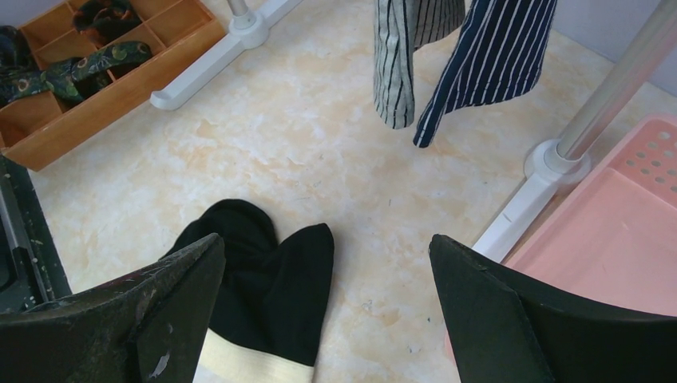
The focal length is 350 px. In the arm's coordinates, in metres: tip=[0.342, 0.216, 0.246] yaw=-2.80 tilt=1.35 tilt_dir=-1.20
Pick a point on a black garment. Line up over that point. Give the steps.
Black garment: at (274, 290)
Going straight down, the gripper lands at: (359, 318)
Offset right in the image ≈ -0.082 m
Offset up in the image ≈ 0.023 m
Image right, in the arm's axes = (cos(yaw), sin(yaw)) = (cos(-2.80), sin(-2.80)) = (-0.942, -0.335)
Image up, in the arm's axes = (-sin(yaw), cos(yaw)) = (0.335, -0.942)
Move = offset right · image right + offset up · image up = -0.082 · (-0.942, -0.335) + 0.023 · (0.335, -0.942) = (0.085, 0.006) m
Target = tip + move = (0.342, 0.216) + (0.085, 0.006) = (0.427, 0.222) m
Distance to move = √(0.085² + 0.006²) = 0.085 m
Lined up before the move (within 0.02 m)? 0.085 ≥ 0.02, so no
